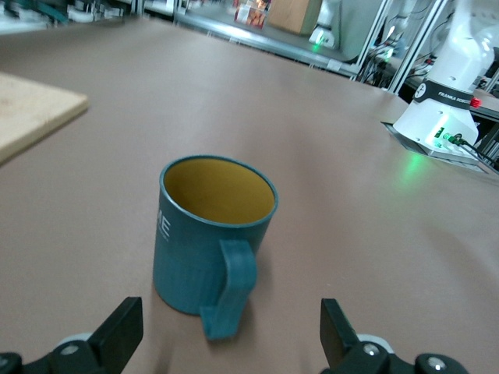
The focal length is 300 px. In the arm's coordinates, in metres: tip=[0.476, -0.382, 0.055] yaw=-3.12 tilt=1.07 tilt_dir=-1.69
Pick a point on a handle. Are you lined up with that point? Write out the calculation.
Handle: pixel (221, 319)
Going straight down, the gripper lands at: (212, 362)
Gap right in the picture ~ -0.002 m
Gap up in the picture ~ 0.011 m
Picture right, in the arm's axes = (cos(yaw), sin(yaw)) = (cos(-3.12), sin(-3.12)) = (-1.000, -0.022)
Picture up, in the arm's axes = (-sin(yaw), cos(yaw)) = (0.022, -1.000)
Move = gap right * picture right + gap up * picture up = -0.002 * (-1.000, -0.022) + 0.011 * (0.022, -1.000) = (0.002, -0.011) m
Goal = tip + move = (0.476, -0.382) + (0.002, -0.011) = (0.478, -0.393) m
Length of the move = sqrt(0.002**2 + (-0.011)**2) = 0.011 m
Lined up (within 0.02 m)? 0.011 < 0.02, so yes
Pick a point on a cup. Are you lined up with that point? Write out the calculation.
Cup: pixel (217, 202)
Going straight down, the gripper lands at: (212, 362)
Gap right in the picture ~ -0.016 m
Gap up in the picture ~ 0.099 m
Picture right, in the arm's axes = (cos(yaw), sin(yaw)) = (cos(-3.12), sin(-3.12)) = (-1.000, -0.022)
Picture up, in the arm's axes = (-sin(yaw), cos(yaw)) = (0.022, -1.000)
Move = gap right * picture right + gap up * picture up = -0.016 * (-1.000, -0.022) + 0.099 * (0.022, -1.000) = (0.018, -0.099) m
Goal = tip + move = (0.476, -0.382) + (0.018, -0.099) = (0.494, -0.481) m
Length of the move = sqrt(0.018**2 + (-0.099)**2) = 0.101 m
Lined up (within 0.02 m)? 0.101 >= 0.02, so no
